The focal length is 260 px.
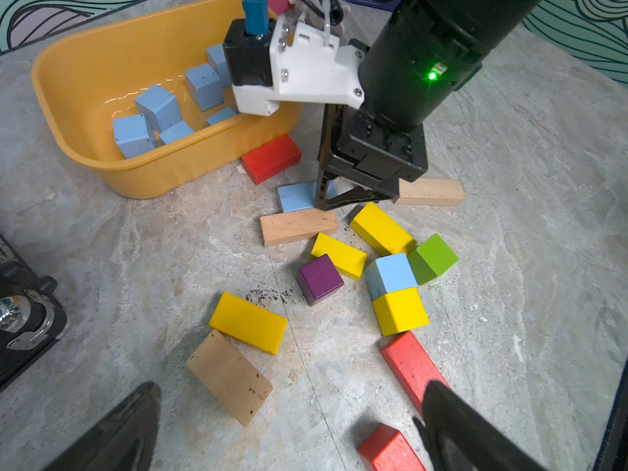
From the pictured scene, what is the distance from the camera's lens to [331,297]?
249 millimetres

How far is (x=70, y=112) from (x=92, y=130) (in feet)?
0.083

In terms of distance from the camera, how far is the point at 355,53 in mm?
189

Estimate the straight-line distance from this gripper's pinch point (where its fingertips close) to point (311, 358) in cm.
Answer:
14.0

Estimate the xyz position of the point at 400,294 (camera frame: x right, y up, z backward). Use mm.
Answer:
(72, -47, -231)

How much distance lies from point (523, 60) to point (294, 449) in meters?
0.611

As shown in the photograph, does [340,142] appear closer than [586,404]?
Yes

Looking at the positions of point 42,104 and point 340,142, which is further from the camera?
point 42,104

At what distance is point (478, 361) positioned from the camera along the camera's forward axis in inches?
9.91

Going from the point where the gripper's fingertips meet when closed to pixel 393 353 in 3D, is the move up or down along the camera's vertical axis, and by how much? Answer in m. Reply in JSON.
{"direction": "down", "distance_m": 0.040}

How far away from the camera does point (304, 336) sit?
0.759 feet

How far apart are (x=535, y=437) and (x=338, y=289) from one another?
0.650 ft

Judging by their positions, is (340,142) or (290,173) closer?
(340,142)

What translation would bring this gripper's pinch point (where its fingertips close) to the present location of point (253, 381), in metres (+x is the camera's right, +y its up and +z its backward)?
(-0.035, -0.046, -0.089)

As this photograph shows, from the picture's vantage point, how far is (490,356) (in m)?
0.256

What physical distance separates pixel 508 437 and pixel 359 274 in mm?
172

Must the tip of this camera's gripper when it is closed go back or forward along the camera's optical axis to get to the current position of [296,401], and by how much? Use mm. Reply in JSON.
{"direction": "forward", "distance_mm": 117}

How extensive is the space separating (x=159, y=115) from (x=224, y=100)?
0.084 meters

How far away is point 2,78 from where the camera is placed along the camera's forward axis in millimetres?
281

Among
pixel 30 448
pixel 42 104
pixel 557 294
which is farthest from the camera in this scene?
pixel 557 294

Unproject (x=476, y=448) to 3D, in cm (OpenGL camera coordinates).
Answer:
(4.2, -5.2, -7.1)

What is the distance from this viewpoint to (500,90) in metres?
0.423

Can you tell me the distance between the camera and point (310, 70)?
0.578 feet

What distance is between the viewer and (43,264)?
21.3cm

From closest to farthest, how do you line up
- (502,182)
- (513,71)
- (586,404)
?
(586,404) < (502,182) < (513,71)

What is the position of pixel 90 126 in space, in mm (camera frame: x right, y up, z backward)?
(-243, 111, -268)

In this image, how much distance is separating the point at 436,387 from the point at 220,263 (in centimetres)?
20.1
